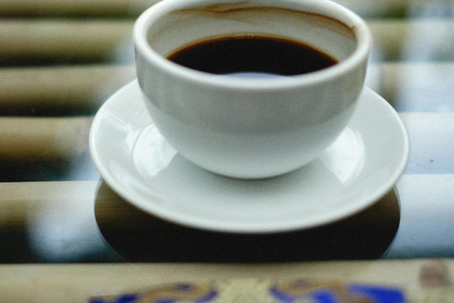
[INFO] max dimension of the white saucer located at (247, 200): 13.0 centimetres
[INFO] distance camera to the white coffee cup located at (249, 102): 29.4 centimetres
